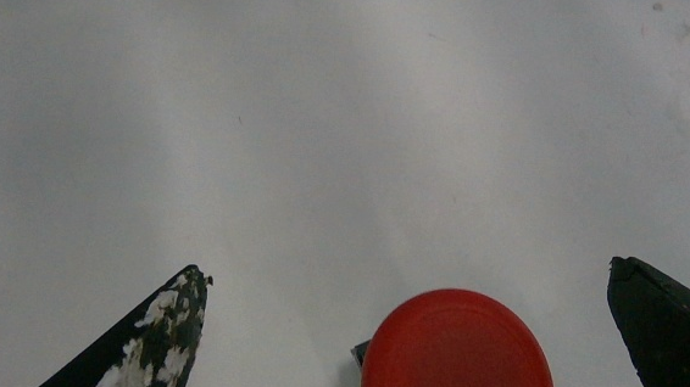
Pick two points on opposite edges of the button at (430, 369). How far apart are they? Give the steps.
Real span: about 3.7 cm
Edges: (361, 369), (549, 369)
Span in the image = 549 - 361 = 188 px
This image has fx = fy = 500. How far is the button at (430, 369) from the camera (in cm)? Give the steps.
Depth = focal length * real span / span in the image = 500 * 3.7 / 188 = 9.8 cm
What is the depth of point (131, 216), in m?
0.179
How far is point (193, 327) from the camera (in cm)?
9.4
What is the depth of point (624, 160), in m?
0.200
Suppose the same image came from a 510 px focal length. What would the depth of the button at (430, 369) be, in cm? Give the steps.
Depth = focal length * real span / span in the image = 510 * 3.7 / 188 = 10.0 cm
